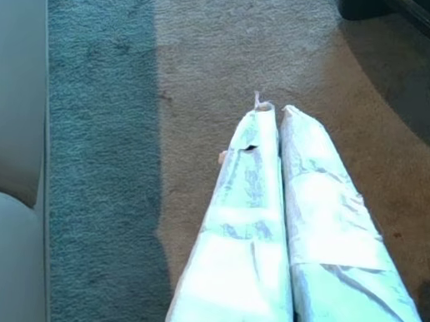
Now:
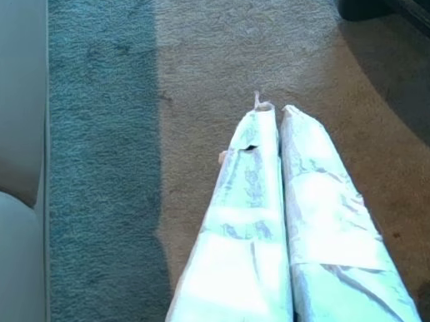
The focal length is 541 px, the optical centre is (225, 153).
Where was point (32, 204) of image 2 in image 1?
[31, 204]
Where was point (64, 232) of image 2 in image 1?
[64, 232]
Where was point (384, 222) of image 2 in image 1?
[384, 222]
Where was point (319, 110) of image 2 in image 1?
[319, 109]
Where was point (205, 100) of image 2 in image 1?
[205, 99]
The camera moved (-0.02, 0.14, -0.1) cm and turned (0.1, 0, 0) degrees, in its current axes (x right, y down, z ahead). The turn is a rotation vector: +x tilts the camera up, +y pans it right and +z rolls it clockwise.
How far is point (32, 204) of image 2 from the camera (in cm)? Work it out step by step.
Match in image 1: (31, 204)
Lens distortion: small
With the camera's turn undone = (31, 204) rotated by (-0.1, 0, 0) degrees = (31, 205)
Parallax in x = 31 - 32 = -1 px, too small to triangulate
Depth ≈ 57.1 cm
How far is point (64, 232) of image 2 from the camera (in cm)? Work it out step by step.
Match in image 1: (64, 232)
Lens distortion: small
With the camera's turn undone = (64, 232) rotated by (-0.1, 0, 0) degrees = (64, 233)
Parallax in y = 233 - 232 = 1 px, too small to triangulate
Depth ≈ 75.7 cm
